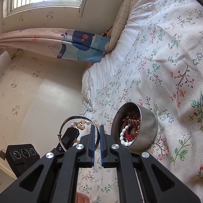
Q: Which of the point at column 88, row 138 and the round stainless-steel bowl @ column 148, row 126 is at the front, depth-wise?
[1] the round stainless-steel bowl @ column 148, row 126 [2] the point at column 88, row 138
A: 2
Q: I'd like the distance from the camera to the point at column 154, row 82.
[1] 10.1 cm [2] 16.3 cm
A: 2
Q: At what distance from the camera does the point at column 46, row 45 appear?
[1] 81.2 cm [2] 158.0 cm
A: 1
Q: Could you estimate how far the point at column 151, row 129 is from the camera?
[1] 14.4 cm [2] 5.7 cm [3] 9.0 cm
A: 1
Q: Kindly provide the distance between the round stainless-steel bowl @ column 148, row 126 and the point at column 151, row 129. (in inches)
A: 0.4 in
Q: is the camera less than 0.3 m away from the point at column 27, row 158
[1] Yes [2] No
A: 1
